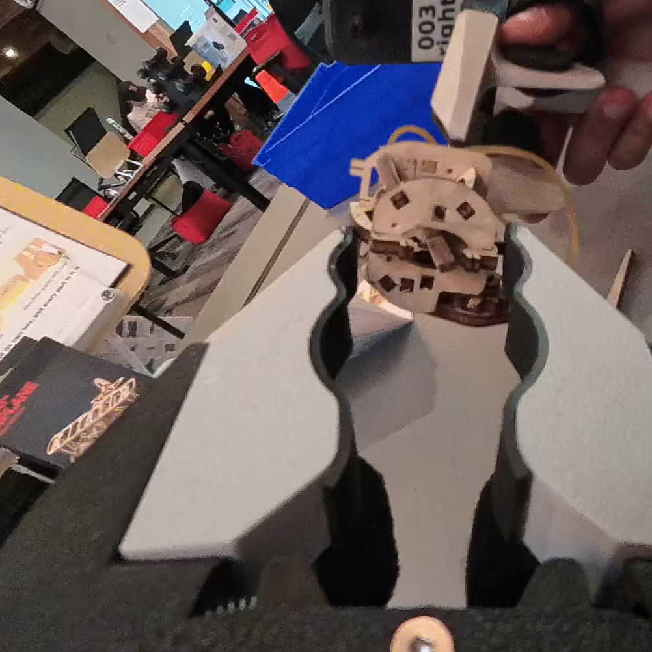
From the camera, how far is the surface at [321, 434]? Depth: 3.1 in.
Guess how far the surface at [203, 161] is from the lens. Approximately 121.3 in.
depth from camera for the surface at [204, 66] The surface at [204, 66] sits about 117.7 in away.
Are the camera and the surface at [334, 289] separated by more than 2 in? yes
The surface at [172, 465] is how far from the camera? Roughly 3.1 in.
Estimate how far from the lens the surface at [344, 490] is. It's about 3.1 in away.
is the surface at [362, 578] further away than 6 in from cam yes
